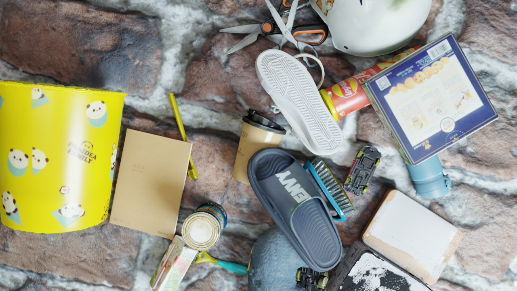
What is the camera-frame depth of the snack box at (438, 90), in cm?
68.5
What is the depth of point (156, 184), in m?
0.78
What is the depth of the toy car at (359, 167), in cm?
76.6
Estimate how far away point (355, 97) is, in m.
0.71
